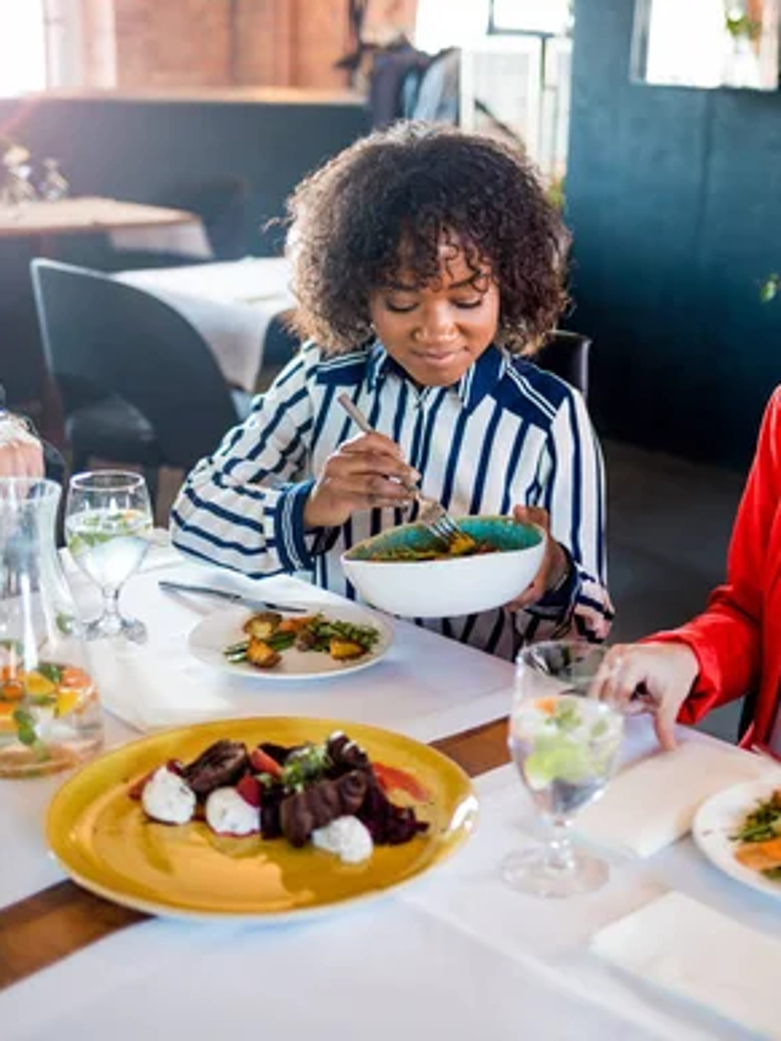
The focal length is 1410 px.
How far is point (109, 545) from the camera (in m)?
1.39
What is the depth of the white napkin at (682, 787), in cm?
108.5
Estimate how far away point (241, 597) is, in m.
1.55
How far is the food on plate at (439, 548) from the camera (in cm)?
146.5
